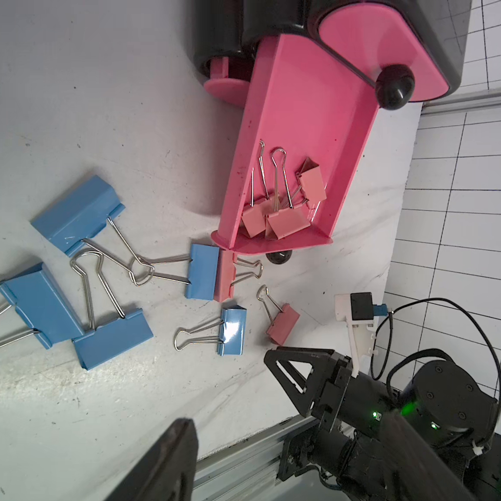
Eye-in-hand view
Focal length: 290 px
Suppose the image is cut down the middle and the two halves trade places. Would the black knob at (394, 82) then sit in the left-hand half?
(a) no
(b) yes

b

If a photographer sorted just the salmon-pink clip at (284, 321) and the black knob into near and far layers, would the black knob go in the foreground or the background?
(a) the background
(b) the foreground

b

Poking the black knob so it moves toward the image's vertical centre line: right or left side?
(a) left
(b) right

b

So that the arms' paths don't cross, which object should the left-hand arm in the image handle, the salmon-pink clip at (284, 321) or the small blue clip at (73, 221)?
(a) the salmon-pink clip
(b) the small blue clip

b

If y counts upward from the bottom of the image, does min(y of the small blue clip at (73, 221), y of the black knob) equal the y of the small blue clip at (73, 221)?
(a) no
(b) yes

b

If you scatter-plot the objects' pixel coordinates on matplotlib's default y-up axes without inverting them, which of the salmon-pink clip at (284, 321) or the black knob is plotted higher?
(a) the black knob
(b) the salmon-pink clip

b

